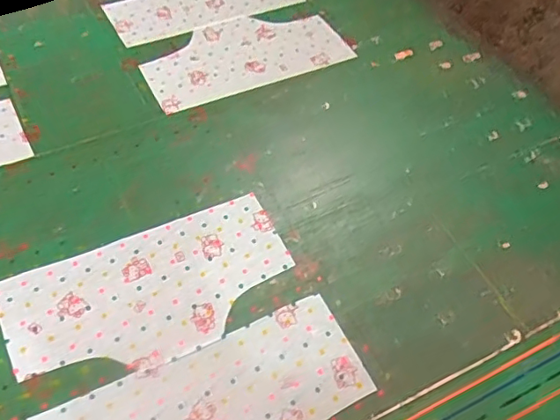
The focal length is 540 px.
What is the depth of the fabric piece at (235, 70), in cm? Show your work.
Opposite edges: (146, 83), (330, 28)
True size ≈ 30.4 cm
Size in pixels = √((330 - 146)² + (83 - 28)²) = 192 px
Distance from the camera = focal length × true size / size in pixels = 540 × 30.4 / 192 = 85.5 cm
